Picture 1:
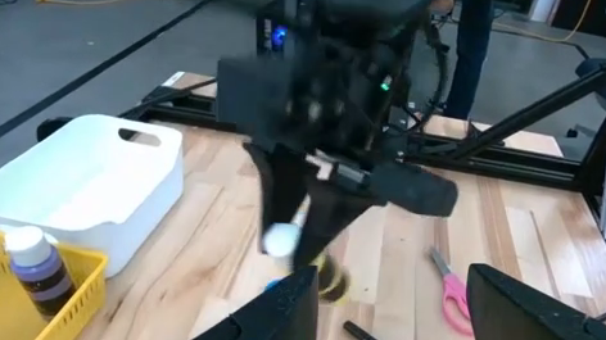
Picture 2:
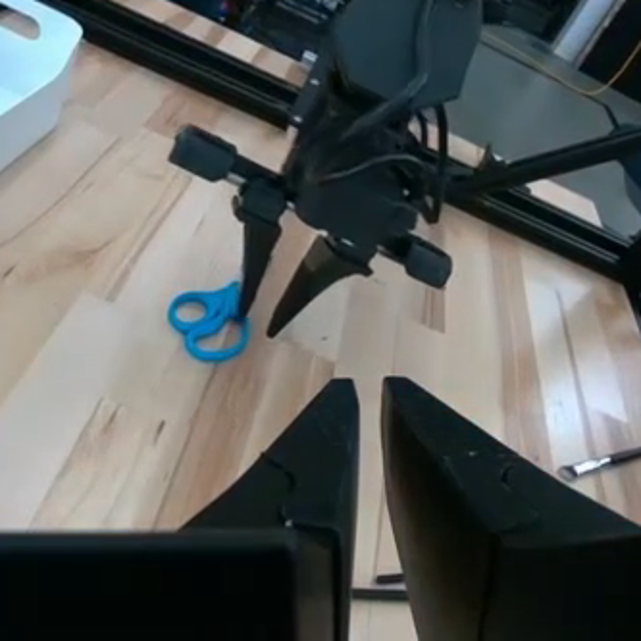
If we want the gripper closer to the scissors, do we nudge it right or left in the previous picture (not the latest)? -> right
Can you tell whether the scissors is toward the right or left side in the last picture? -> left
